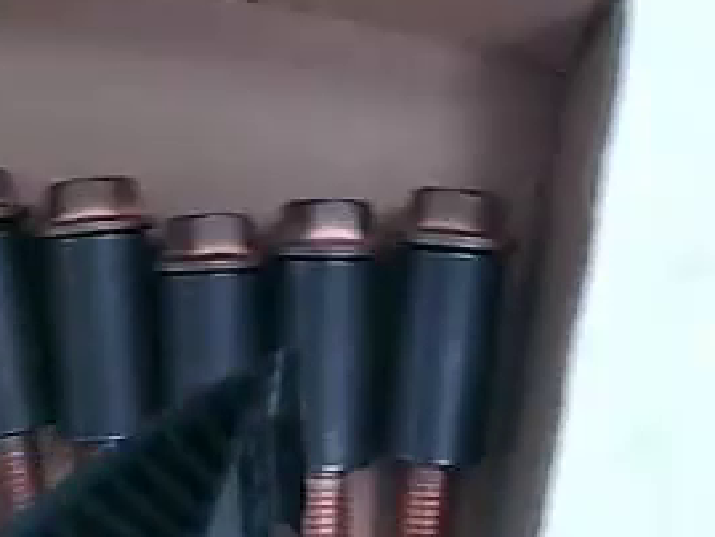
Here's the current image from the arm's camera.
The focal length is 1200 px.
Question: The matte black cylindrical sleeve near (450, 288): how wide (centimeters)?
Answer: 1.5

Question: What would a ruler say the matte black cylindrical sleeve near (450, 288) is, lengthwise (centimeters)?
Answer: 3.4

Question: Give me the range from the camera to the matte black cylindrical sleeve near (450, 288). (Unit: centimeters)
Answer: 19.2

